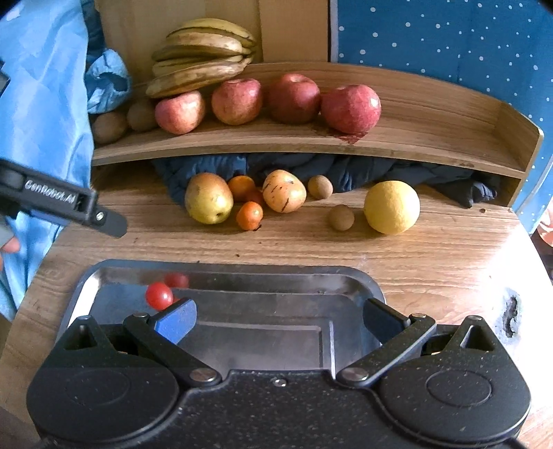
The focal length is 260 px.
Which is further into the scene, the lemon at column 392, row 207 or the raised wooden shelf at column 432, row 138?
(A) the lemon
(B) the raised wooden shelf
(B) the raised wooden shelf
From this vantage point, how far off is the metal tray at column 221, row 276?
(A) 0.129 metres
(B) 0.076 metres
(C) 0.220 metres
(C) 0.220 metres
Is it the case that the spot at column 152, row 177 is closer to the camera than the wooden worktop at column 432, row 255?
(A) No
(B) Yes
(A) No
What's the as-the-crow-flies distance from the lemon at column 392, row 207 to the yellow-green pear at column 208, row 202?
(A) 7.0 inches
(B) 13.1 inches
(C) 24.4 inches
(A) 7.0 inches
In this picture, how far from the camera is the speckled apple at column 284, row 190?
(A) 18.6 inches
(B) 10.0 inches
(B) 10.0 inches
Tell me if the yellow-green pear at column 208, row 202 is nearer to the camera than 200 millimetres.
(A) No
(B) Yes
(A) No
